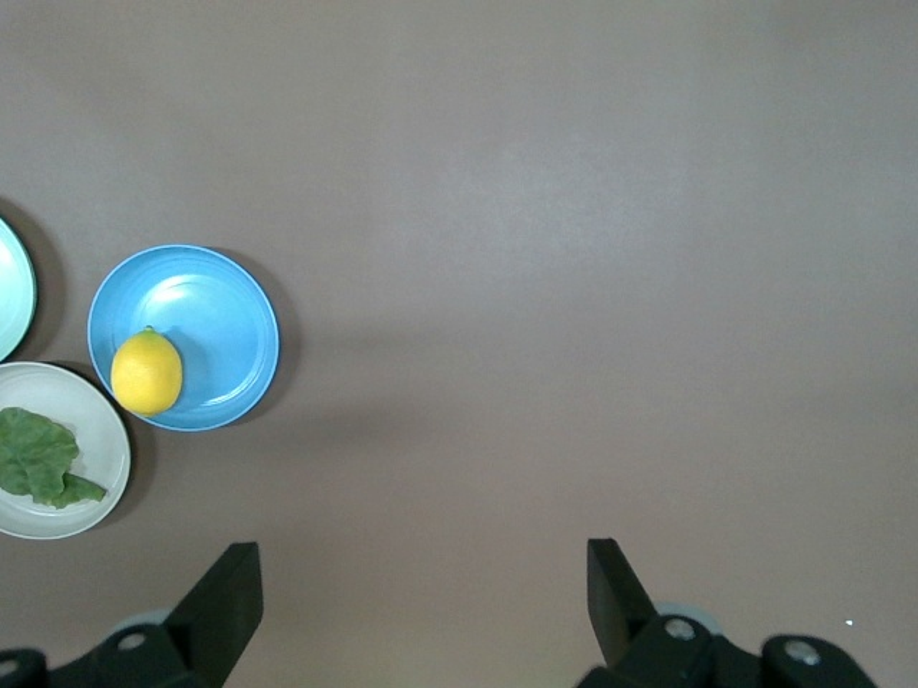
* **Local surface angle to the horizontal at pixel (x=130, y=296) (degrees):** 20
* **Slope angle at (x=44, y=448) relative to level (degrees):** 11
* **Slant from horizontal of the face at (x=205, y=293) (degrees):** 1
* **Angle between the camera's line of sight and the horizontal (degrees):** 82
